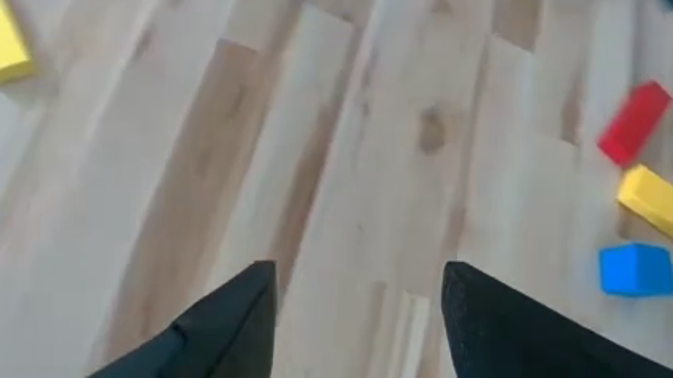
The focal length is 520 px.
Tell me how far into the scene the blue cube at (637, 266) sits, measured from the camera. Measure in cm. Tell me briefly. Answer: Somewhere near 33.3 centimetres.
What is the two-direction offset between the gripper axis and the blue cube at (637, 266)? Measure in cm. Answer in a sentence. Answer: Move the gripper 19.6 centimetres right and 9.9 centimetres down.
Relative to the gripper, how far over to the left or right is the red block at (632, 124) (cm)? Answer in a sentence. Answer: I'd say 22.8 centimetres right.
